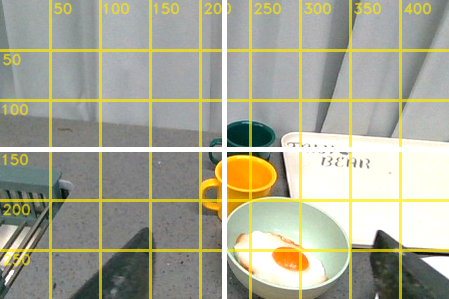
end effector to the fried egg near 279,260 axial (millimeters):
248
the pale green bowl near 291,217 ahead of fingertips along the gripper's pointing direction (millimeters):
305
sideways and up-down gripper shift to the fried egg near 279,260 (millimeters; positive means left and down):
-54, +237
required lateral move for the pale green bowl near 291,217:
right
